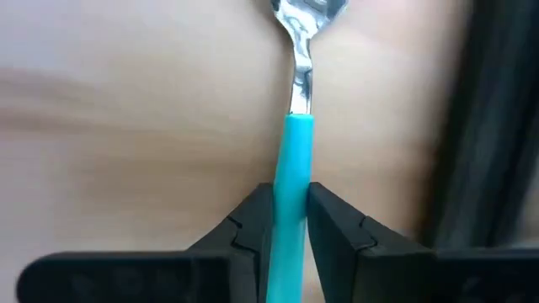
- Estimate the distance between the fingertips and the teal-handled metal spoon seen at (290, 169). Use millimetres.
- 16 millimetres
